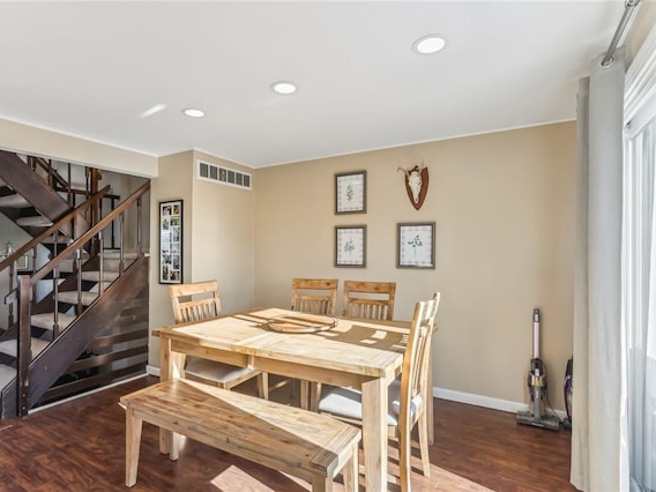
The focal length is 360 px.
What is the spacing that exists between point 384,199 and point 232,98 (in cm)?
179

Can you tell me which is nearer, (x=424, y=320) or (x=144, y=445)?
(x=424, y=320)

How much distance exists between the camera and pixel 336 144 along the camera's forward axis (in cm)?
354

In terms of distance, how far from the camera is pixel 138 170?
369 cm

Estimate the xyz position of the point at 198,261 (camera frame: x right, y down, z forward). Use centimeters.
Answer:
(-135, 16, 367)

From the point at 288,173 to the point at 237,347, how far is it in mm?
2617

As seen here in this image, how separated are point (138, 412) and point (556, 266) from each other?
314cm

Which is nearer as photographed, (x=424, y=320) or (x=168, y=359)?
(x=424, y=320)

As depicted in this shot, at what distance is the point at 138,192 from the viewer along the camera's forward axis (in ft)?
12.4

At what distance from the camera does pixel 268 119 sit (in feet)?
9.29

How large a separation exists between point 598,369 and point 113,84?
10.4 ft

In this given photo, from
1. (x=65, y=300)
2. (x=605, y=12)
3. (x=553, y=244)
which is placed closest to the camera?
(x=605, y=12)

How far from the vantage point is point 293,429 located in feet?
5.57

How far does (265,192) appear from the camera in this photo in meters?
4.35

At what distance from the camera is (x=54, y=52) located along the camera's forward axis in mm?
1831

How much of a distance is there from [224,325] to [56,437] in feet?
4.84

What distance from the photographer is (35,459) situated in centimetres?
225

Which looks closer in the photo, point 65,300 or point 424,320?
point 424,320

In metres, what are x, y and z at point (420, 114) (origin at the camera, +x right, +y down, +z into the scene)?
(0.71, -1.01, 2.77)

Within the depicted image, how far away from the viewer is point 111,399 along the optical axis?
126 inches

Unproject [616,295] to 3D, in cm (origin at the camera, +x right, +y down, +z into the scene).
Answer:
(142, 24, 180)

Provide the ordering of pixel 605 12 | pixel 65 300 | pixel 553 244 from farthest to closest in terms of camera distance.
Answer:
pixel 65 300
pixel 553 244
pixel 605 12

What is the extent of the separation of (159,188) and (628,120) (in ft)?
13.0
